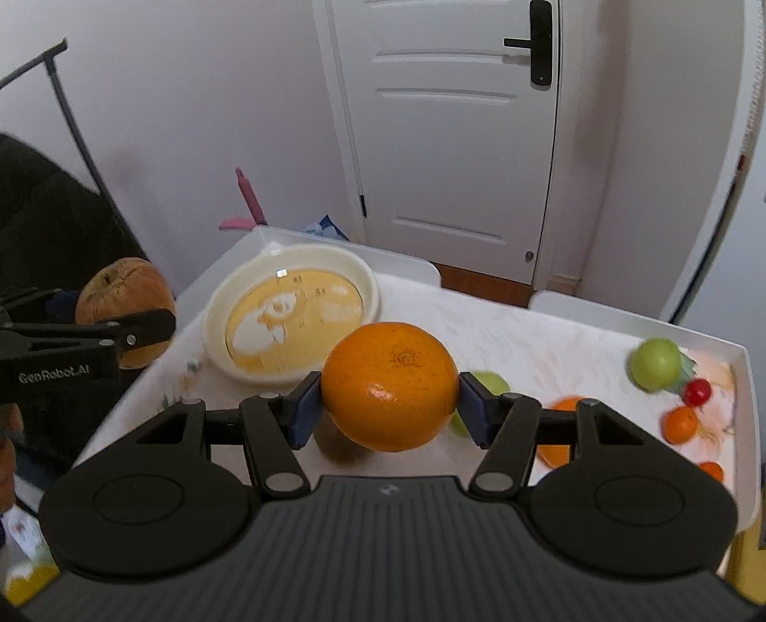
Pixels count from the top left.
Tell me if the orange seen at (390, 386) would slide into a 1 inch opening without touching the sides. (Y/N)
N.
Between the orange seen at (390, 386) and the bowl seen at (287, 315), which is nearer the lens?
The orange.
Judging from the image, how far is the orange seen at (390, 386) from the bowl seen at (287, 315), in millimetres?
303 millimetres.
